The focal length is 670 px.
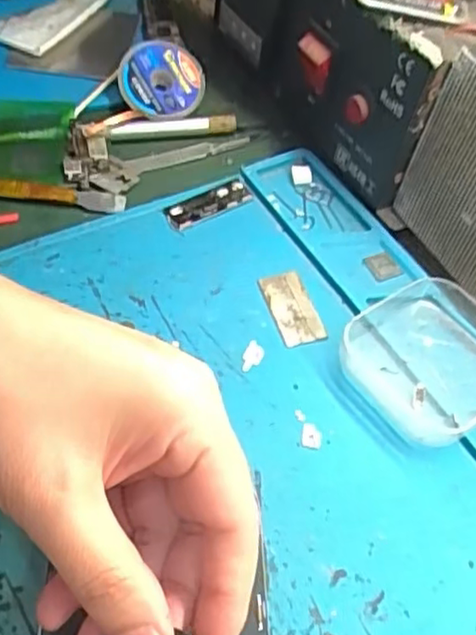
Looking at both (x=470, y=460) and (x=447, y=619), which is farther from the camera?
(x=470, y=460)

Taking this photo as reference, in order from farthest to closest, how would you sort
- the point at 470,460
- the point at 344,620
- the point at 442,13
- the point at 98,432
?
the point at 442,13, the point at 470,460, the point at 344,620, the point at 98,432

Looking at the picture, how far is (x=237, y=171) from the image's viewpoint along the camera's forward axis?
0.347 m

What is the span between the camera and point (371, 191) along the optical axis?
1.084 ft

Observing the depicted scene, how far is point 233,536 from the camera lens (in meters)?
0.189

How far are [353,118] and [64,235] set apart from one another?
14.2 cm

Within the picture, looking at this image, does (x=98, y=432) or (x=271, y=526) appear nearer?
(x=98, y=432)

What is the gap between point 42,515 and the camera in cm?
17.1

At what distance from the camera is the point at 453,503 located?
0.248 metres

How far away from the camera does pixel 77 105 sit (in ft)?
1.182

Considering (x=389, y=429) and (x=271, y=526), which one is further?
(x=389, y=429)

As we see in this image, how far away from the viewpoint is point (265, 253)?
0.321 metres

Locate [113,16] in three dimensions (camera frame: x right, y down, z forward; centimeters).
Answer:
(-7.7, -18.2, 42.9)

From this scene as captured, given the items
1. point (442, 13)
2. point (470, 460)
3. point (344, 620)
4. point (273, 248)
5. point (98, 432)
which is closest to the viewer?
point (98, 432)

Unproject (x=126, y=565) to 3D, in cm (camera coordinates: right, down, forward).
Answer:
(-3.1, 6.9, 17.7)

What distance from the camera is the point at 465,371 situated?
283mm

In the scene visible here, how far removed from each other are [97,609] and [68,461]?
0.143ft

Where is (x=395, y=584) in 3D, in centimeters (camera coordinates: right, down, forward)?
(5.5, 9.3, 22.7)

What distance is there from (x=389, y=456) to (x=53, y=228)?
188mm

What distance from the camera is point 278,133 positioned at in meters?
0.376

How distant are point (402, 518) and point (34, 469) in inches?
5.49

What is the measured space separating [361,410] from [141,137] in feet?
0.612

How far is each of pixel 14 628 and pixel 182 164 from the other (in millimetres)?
236
